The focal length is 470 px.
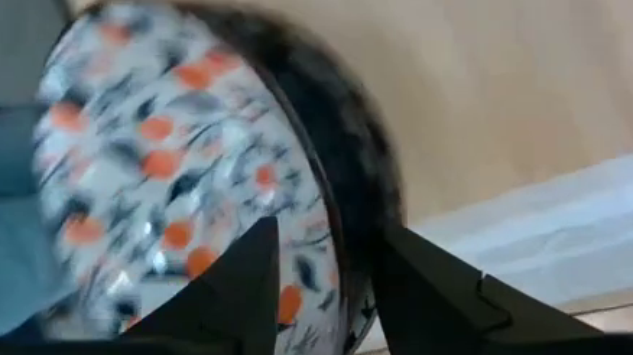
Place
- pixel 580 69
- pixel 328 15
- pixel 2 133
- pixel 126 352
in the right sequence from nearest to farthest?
pixel 126 352, pixel 580 69, pixel 328 15, pixel 2 133

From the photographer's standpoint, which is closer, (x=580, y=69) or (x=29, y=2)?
(x=580, y=69)

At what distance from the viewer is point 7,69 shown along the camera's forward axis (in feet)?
4.786

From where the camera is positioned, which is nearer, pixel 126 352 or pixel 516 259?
pixel 126 352

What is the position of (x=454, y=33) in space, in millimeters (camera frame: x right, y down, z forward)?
(48, -50, 165)

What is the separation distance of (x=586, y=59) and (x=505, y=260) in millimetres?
75

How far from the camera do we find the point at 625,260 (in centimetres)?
16.6

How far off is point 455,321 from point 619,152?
0.410ft

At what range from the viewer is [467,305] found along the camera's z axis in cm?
6.7

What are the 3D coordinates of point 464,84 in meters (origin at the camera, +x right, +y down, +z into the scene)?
(0.052, -0.033, 0.168)

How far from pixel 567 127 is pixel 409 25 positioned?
0.209ft

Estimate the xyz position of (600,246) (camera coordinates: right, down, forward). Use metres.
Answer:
(0.098, 0.024, 0.168)

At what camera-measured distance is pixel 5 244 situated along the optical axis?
0.599m

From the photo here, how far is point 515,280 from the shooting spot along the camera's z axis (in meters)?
0.180

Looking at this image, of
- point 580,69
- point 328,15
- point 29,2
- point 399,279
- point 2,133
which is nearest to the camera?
point 399,279

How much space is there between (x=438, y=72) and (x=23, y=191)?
0.685 meters

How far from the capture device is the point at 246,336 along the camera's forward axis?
2.49 inches

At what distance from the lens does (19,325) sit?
2.061 feet

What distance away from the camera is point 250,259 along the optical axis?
8.2 centimetres

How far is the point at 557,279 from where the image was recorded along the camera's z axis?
0.574 ft

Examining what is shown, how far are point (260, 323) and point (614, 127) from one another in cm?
13.9

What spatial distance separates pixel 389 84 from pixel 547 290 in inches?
3.74
